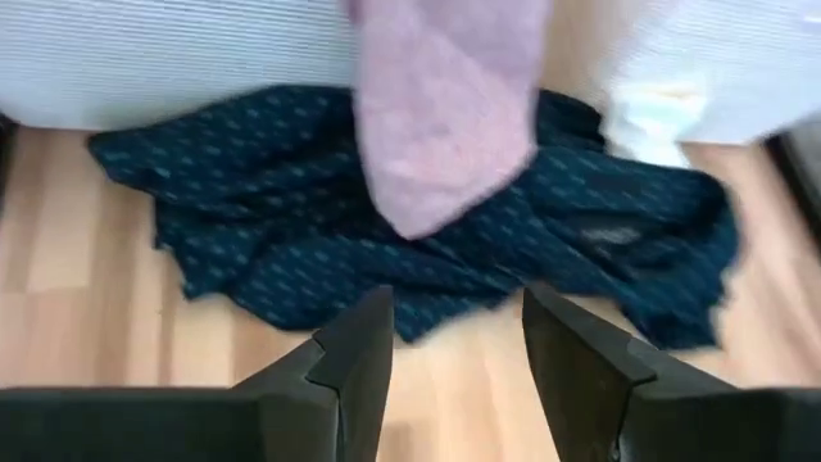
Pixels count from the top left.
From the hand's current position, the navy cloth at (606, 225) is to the right.
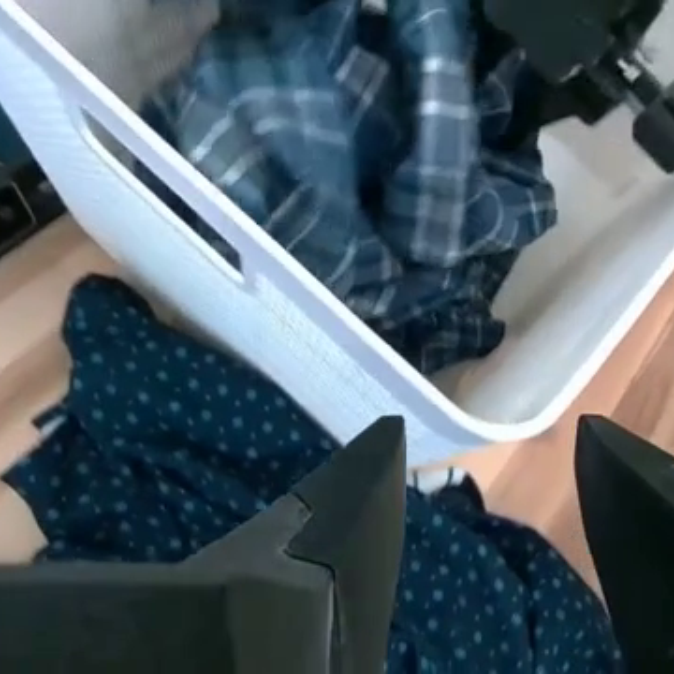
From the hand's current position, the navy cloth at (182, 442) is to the left.
